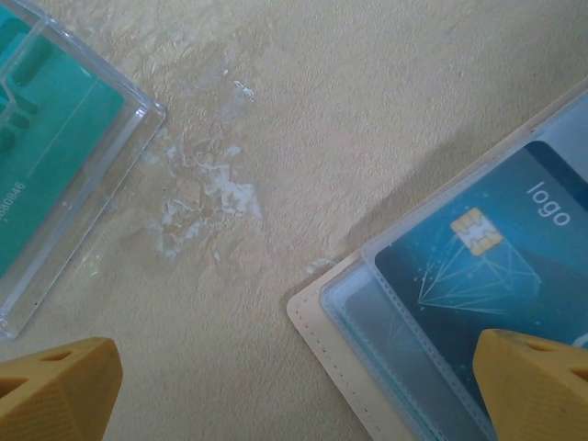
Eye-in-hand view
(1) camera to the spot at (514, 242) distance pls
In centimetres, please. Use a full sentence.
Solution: From the look of it, the spot at (514, 242) is 9.5 cm from the camera.
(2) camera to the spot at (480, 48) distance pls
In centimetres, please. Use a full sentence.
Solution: From the look of it, the spot at (480, 48) is 13.0 cm from the camera.
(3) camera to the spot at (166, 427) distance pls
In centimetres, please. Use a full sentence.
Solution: From the look of it, the spot at (166, 427) is 11.8 cm from the camera.
